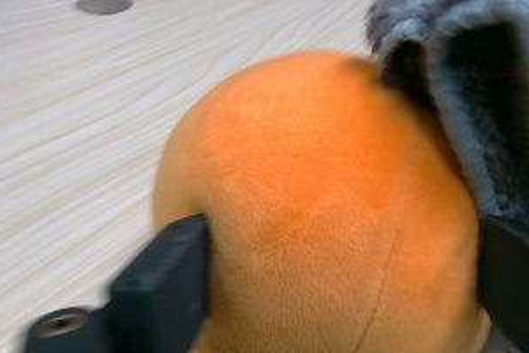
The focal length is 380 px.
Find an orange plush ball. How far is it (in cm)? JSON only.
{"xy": [307, 159], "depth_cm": 8.7}
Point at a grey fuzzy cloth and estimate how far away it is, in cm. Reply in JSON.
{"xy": [478, 55], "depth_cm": 9.5}
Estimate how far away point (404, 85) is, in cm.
11.1
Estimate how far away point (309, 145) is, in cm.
8.8
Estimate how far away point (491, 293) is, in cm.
8.9
